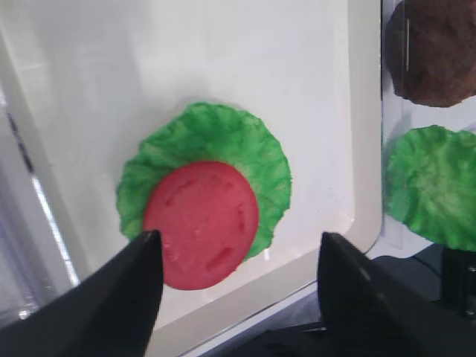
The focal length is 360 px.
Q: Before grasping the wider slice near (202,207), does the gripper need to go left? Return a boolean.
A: True
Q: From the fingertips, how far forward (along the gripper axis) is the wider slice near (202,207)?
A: Around 95 millimeters
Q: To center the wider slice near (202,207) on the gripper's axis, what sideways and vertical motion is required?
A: Left by 22 millimeters, down by 37 millimeters
